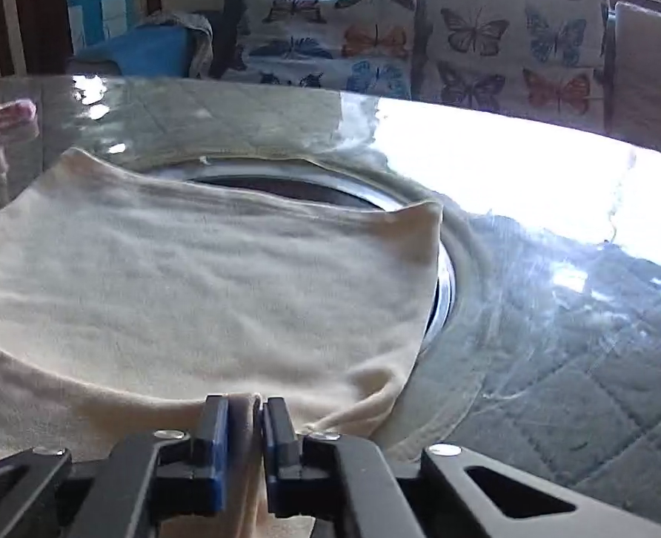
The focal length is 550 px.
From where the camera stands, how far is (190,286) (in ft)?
0.958

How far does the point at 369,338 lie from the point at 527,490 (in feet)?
0.616

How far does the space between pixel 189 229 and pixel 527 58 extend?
61.32 inches

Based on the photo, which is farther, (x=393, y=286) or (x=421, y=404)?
(x=393, y=286)

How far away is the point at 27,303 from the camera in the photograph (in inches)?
10.57

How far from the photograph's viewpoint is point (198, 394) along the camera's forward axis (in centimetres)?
22.7

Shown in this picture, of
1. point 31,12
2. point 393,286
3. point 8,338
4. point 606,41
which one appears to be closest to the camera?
point 8,338

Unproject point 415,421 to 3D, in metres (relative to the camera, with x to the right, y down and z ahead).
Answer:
(0.036, 0.063, 0.222)

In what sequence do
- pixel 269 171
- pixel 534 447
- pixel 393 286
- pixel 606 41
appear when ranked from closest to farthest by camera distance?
pixel 534 447 → pixel 393 286 → pixel 269 171 → pixel 606 41

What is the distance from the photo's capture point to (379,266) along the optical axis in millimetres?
314

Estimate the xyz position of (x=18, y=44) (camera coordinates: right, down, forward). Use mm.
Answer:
(-1574, -1189, 2363)

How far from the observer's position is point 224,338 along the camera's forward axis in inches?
10.20

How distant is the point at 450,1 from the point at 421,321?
5.355 feet

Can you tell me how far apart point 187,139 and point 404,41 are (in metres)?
1.417

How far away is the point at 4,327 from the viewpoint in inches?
9.83

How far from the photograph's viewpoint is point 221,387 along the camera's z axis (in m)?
0.232

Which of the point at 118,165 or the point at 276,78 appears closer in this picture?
the point at 118,165

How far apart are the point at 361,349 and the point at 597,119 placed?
1.650m

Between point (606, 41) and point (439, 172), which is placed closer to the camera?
point (439, 172)

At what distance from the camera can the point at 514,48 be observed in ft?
5.163

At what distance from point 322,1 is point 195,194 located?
1.561 meters

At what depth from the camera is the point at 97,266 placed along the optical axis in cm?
30.2

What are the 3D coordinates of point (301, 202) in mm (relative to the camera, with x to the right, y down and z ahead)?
(-19, -46, 380)
